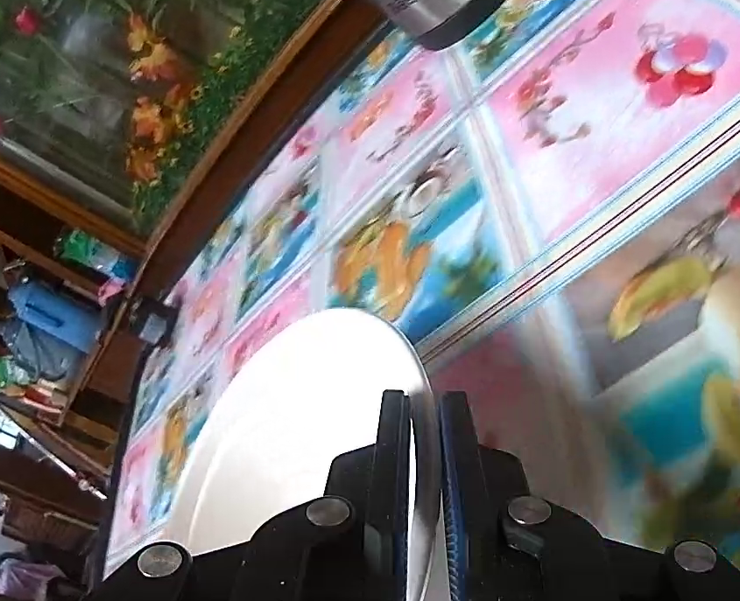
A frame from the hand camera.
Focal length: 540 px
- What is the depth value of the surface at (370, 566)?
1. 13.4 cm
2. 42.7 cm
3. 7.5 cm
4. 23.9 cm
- 3
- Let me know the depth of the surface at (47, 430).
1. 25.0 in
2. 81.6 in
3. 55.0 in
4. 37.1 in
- 2
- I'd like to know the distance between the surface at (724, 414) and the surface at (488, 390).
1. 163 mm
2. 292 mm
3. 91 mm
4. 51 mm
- 3
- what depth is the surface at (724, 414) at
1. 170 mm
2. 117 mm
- 2
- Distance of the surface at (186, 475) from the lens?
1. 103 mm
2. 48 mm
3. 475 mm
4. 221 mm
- 4
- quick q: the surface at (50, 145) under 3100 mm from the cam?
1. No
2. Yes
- 2
